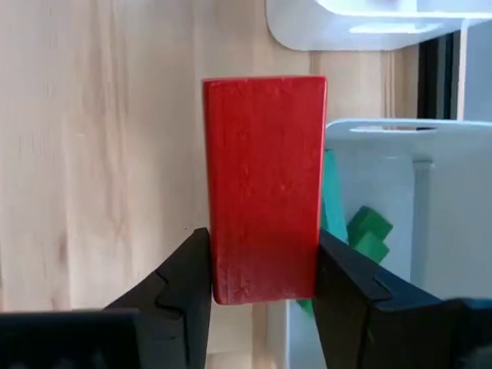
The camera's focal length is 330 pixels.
From end to end, how long is the crimson red block? A rough figure will do.
6 cm

How wide must the gripper open to fit around the crimson red block? A rough figure will do.
3 cm

How far back from the lens is the crimson red block? A rough figure will do.
8 cm

